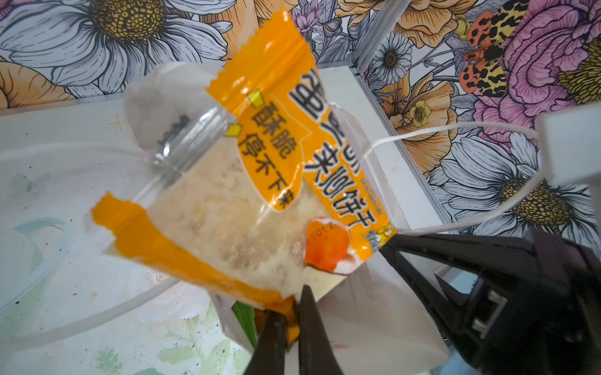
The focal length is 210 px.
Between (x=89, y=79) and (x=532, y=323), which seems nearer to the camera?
(x=532, y=323)

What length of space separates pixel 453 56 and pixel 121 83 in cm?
69.9

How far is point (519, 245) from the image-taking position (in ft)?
0.392

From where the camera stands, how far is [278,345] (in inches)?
2.50

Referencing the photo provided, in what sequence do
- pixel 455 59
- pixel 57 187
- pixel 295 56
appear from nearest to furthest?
pixel 295 56 < pixel 57 187 < pixel 455 59

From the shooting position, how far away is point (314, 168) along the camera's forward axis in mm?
80

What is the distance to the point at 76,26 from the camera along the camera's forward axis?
31.1cm

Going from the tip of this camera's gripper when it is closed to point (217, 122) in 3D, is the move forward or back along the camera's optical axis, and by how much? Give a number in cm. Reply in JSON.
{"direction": "back", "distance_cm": 3.2}

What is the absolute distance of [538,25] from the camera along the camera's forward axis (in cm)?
35.5

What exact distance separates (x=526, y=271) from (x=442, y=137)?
0.534m

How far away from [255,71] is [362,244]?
89 millimetres

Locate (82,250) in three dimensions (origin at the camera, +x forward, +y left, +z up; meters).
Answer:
(0.307, 0.306, -0.095)

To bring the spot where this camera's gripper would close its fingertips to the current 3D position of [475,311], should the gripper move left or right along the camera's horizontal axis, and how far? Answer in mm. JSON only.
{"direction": "right", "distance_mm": 105}

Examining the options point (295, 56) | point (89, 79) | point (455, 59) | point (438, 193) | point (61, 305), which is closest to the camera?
point (295, 56)

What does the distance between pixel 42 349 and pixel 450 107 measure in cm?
81.2

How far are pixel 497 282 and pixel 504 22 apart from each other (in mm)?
510

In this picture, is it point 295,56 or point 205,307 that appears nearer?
point 295,56

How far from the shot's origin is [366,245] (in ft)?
0.357

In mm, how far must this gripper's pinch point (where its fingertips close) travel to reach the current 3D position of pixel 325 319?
79

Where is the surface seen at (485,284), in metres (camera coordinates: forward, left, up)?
(0.113, -0.104, -0.052)

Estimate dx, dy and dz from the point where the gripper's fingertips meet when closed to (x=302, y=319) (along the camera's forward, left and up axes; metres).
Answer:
(-0.020, -0.004, 0.005)

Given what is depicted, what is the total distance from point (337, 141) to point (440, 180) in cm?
62.9

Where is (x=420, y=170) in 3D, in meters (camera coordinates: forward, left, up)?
(0.616, -0.373, 0.027)

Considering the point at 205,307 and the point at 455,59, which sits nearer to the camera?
the point at 205,307

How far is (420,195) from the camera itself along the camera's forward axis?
520 mm

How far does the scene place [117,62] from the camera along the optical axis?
37.7 cm

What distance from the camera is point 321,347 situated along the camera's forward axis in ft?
0.203
